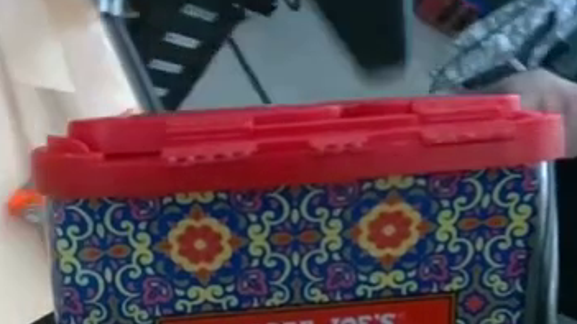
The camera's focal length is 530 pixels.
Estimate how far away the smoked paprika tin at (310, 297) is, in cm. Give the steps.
Actual size: about 6.3 cm
Edges: (56, 300), (552, 296)
Apparent size = sqrt((552 - 56)^2 + (300 - 296)^2) = 496 px
Depth = focal length * actual size / apparent size = 530 * 6.3 / 496 = 6.7 cm
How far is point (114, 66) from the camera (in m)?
0.438
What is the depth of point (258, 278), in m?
0.066
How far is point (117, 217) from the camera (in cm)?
6.4
